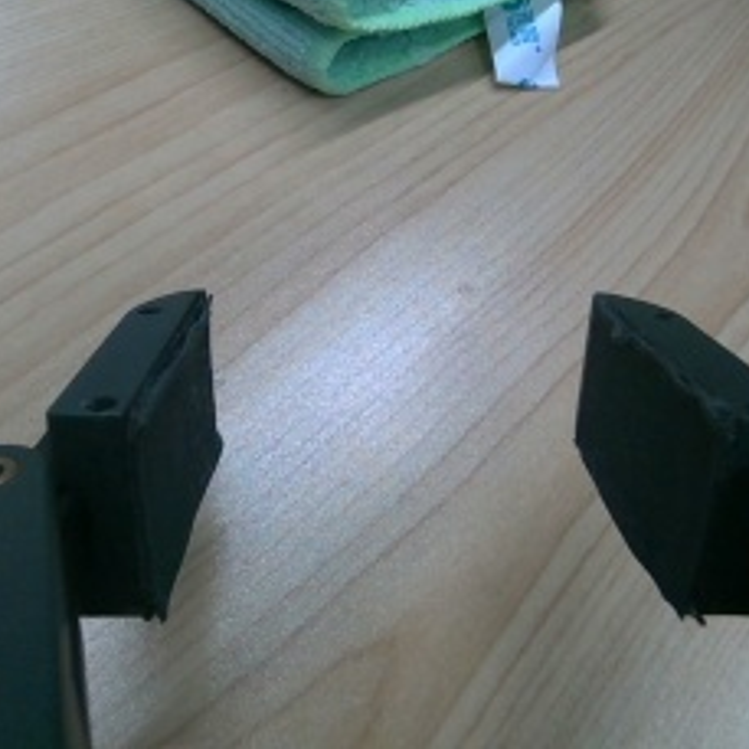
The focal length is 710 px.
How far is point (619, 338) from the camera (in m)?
0.080
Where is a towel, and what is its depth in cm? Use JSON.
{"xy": [354, 24], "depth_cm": 15.8}
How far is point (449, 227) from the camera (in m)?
0.159
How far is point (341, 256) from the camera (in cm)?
15.0
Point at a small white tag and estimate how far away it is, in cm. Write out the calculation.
Location: (524, 21)
Opposite edges: (488, 35), (557, 35)
Apparent size = 557 - 488 = 69 px
Physical size: about 1.9 cm
Depth = focal length * physical size / apparent size = 710 * 1.9 / 69 = 19.6 cm
